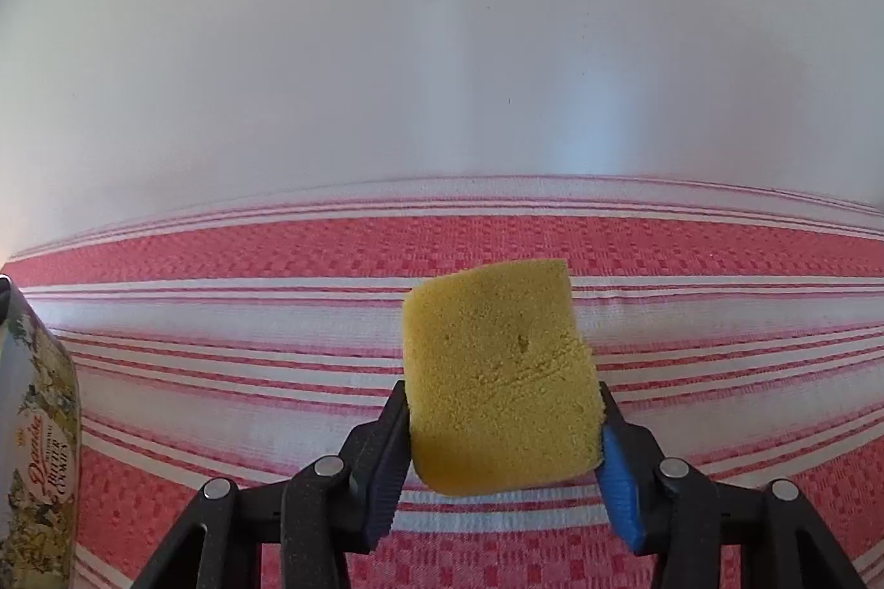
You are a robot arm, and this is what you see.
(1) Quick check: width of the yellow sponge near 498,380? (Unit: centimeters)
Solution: 5.0 centimeters
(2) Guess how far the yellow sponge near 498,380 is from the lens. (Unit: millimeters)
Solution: 99 millimeters
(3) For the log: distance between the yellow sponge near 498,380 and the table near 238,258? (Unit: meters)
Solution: 0.192 meters
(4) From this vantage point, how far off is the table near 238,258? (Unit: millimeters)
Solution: 203 millimeters
